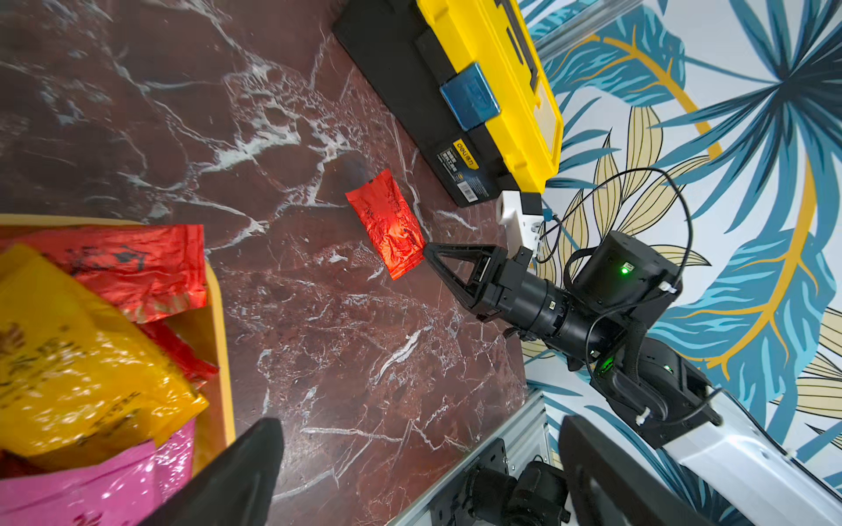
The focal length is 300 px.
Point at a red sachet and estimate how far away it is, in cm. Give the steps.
Position in the image: (381, 207)
Edge pixels: (367, 183), (414, 266)
Size in pixels = √((414 - 367)² + (266 - 183)²) = 95 px
True size ≈ 9.9 cm
Distance = focal length · true size / size in pixels = 300 · 9.9 / 95 = 31.3 cm
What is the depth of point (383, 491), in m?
0.357
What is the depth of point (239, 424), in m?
0.261
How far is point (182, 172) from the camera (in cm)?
25.6
